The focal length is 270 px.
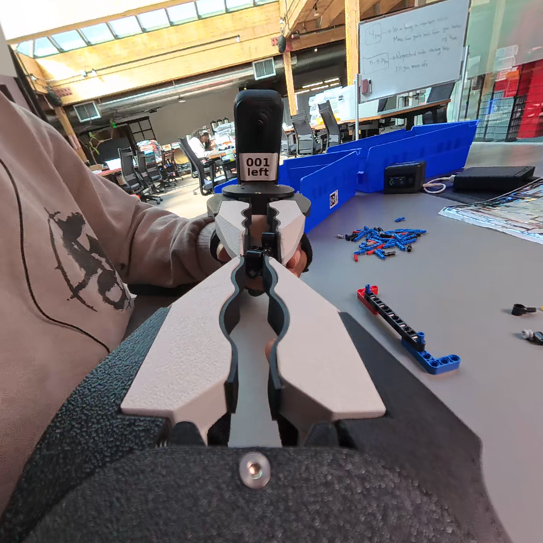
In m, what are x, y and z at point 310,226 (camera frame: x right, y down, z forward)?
(0.072, -0.083, 0.516)

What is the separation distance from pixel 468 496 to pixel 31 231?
0.33 meters

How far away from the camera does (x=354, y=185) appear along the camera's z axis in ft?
2.15

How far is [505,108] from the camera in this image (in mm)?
4332

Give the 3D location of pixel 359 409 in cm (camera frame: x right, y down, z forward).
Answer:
(2.1, 3.3, 6.4)

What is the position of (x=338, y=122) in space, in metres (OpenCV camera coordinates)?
(0.887, -1.981, 3.732)

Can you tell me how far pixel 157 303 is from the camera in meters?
0.38

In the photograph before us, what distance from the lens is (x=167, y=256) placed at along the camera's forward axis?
0.38 m

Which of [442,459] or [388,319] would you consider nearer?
[442,459]

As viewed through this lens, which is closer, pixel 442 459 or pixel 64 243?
pixel 442 459

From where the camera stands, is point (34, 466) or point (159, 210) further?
point (159, 210)

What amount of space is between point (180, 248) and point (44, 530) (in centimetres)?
34.7

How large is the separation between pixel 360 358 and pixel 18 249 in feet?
0.93

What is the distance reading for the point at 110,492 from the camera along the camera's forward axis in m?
0.04

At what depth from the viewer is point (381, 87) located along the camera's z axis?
2716 millimetres

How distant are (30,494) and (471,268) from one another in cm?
38.6

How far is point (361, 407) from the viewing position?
64 millimetres

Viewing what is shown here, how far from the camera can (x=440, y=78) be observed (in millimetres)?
2675

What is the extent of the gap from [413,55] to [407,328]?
10.833ft

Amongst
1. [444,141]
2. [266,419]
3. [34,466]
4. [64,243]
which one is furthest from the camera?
[444,141]

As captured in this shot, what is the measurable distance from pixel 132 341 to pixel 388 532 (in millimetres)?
74

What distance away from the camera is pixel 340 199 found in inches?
23.82

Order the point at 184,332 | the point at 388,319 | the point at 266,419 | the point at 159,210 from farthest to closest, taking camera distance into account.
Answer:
the point at 159,210 → the point at 388,319 → the point at 266,419 → the point at 184,332
